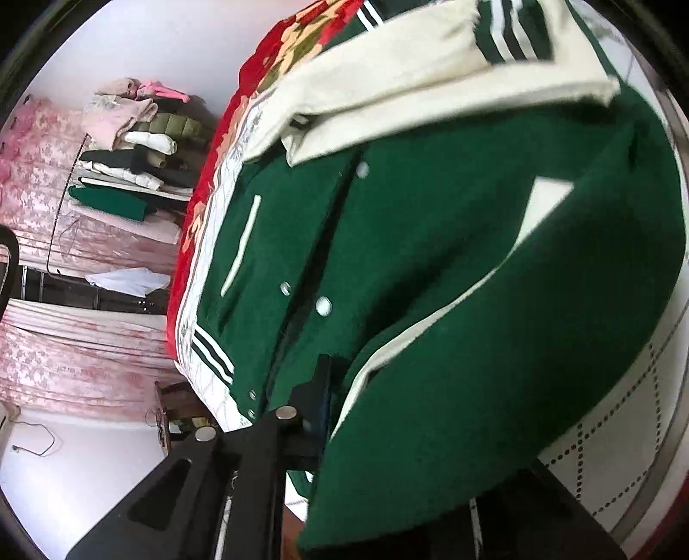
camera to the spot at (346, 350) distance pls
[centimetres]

18.0

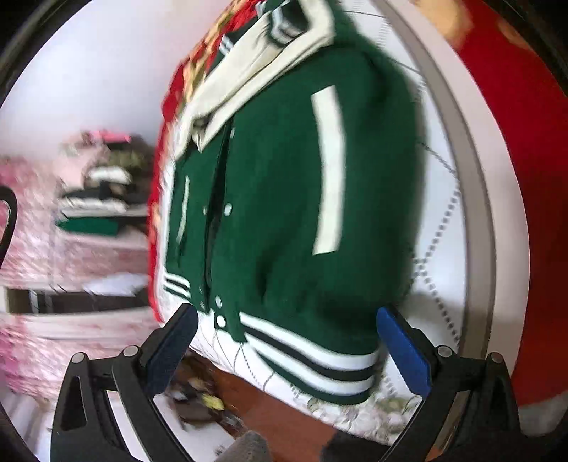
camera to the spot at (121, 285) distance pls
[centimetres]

146.1

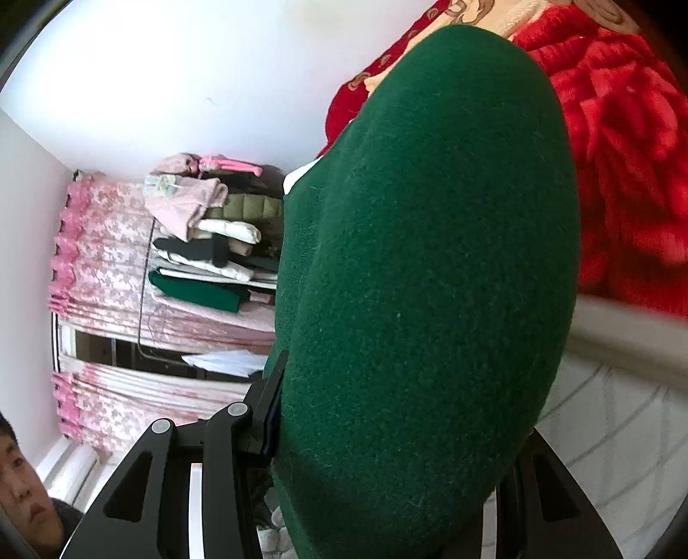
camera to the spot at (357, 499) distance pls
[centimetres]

6.0

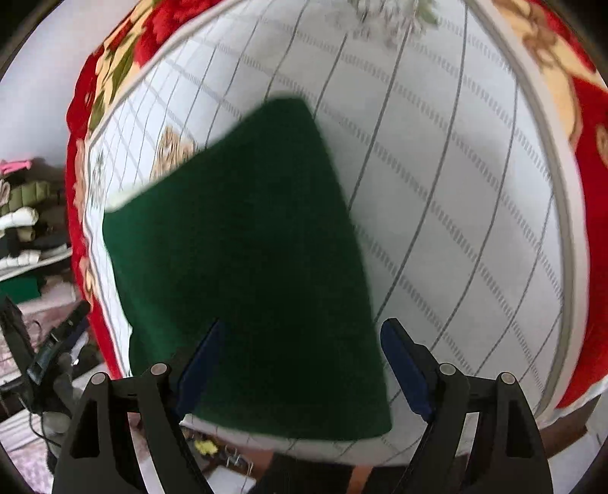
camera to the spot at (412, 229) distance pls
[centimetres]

18.2

